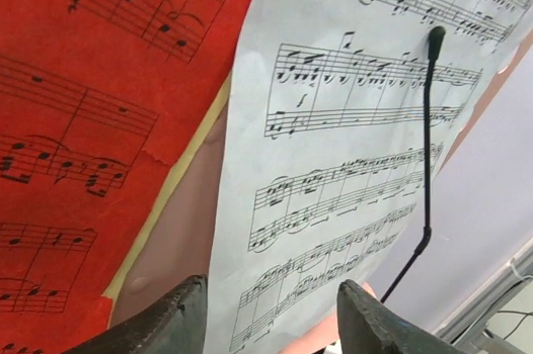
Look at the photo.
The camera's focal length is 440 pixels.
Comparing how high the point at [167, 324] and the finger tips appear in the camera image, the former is lower.
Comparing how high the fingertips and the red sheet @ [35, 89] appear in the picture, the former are lower.
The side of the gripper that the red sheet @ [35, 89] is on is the left.
